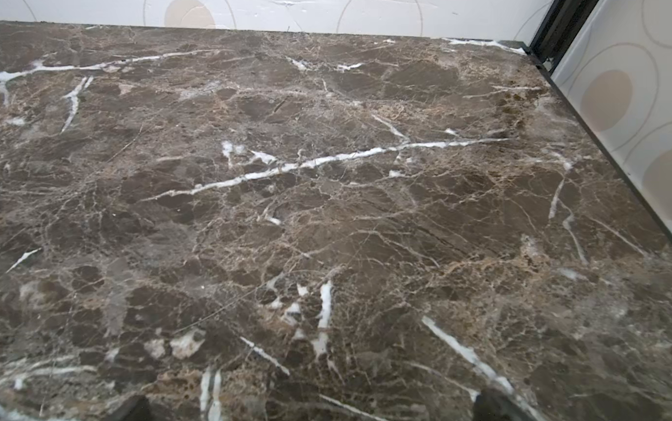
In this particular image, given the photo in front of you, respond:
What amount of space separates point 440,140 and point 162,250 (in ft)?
0.709

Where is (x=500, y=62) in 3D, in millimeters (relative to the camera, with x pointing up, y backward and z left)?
(141, -354, -168)

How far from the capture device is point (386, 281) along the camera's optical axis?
19.0 centimetres

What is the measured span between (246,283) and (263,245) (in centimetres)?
2.5

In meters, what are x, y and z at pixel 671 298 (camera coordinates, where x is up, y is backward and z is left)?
(-0.049, -0.204, -0.196)

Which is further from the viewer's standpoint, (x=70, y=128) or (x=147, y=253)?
(x=70, y=128)

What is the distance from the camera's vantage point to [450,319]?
0.181 metres

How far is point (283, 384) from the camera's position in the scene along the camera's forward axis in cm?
15.2

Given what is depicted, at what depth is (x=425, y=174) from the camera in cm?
24.6

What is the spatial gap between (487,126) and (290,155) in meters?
0.169

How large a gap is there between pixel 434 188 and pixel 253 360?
16.0 centimetres

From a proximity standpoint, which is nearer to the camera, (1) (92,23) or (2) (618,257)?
(2) (618,257)

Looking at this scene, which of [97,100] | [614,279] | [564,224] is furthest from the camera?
[97,100]

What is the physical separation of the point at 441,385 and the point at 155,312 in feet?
0.486

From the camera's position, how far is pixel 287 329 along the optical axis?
0.167 meters

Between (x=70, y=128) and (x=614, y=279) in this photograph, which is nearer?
(x=614, y=279)

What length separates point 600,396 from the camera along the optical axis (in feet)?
0.544

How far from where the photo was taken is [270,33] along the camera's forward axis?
351 mm

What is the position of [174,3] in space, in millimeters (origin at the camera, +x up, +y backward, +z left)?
(218, -365, 184)

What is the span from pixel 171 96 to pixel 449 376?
0.279m

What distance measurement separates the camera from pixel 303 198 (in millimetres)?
221

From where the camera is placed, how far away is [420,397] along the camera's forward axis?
0.156 meters

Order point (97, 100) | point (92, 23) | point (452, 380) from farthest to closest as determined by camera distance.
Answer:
point (92, 23) → point (97, 100) → point (452, 380)
